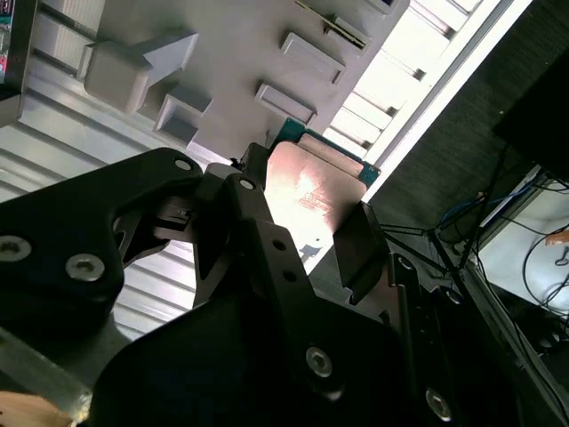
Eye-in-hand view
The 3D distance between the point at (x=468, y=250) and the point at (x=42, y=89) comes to 112.7 cm.
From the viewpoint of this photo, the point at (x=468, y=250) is 108.7 cm away.
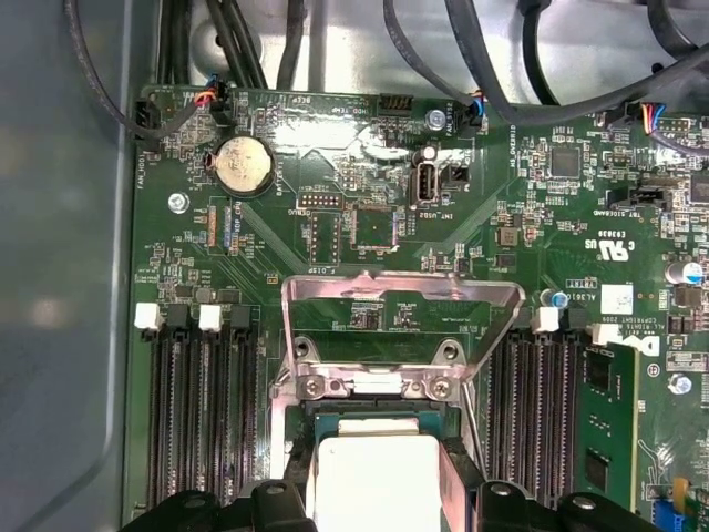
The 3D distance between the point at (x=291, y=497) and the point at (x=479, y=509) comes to 4.3 cm.
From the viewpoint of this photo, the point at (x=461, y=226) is 16.7 cm away.
